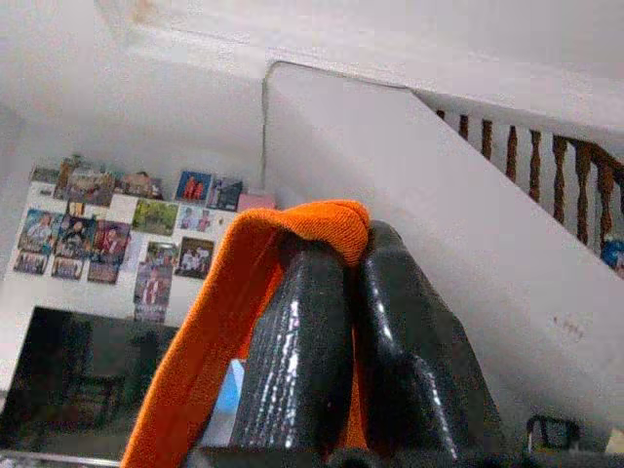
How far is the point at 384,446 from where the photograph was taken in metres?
0.06

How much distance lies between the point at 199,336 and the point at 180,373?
0.033ft

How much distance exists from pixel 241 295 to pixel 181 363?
2.0 centimetres

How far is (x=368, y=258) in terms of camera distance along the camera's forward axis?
74mm

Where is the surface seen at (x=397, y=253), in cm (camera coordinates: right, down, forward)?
(1.6, 0.4, 7.4)

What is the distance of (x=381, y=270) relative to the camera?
0.229 ft

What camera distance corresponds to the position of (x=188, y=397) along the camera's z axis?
9.5 cm

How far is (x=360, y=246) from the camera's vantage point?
0.08m

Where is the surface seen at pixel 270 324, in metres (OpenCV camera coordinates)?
(-0.007, 0.015, 0.062)

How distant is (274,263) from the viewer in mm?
95

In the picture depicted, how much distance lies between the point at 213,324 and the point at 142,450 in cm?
3.2

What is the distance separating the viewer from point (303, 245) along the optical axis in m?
0.07

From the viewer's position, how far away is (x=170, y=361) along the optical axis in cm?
9.1

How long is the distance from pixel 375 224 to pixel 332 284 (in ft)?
0.07

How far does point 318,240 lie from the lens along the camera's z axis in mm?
75

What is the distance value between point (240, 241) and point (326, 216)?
0.076 ft

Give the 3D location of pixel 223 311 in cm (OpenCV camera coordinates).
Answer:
(-2.1, 1.9, 9.3)
